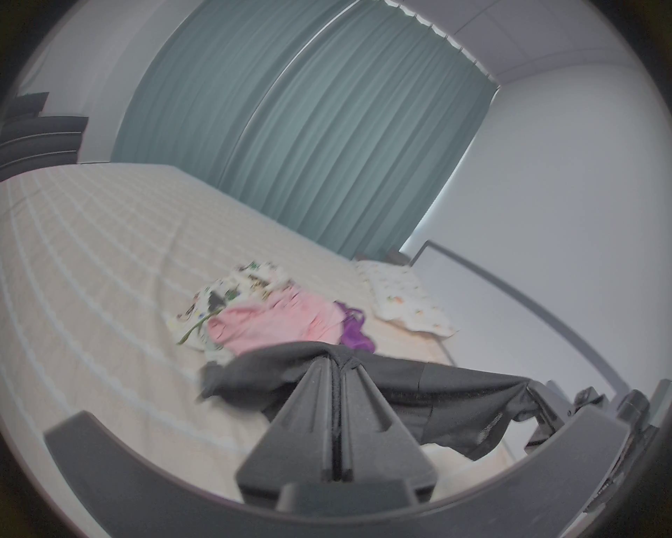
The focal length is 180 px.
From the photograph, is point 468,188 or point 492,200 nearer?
point 492,200

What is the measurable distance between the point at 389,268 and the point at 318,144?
1108 mm

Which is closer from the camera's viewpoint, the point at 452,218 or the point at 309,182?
the point at 452,218

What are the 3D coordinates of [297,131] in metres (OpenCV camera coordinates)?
(-0.298, -1.086, 1.210)

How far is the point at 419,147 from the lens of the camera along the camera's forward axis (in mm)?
1309

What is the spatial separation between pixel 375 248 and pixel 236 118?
168.2cm

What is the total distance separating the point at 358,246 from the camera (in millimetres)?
1677

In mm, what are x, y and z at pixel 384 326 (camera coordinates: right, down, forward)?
(199, 234, 708)

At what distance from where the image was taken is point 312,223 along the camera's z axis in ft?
5.022

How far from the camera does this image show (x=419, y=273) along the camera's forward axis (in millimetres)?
1226

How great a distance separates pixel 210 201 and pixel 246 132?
2.721 feet

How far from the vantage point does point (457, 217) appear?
1140 mm

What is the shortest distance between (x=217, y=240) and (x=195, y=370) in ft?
1.497

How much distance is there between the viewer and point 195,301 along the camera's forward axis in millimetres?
295

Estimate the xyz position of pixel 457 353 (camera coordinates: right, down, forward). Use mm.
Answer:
(566, 395, 701)

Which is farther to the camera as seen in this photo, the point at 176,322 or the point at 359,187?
the point at 359,187

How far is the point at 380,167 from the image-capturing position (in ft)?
4.512

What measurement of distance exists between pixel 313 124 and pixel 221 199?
919 millimetres

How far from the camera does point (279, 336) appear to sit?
291 mm

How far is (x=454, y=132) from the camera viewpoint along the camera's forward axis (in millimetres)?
1238

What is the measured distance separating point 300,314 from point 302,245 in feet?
2.377

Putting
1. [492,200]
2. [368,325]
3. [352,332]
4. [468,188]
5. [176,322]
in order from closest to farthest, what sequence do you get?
[176,322], [352,332], [368,325], [492,200], [468,188]

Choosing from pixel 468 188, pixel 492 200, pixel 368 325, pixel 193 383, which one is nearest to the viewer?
pixel 193 383
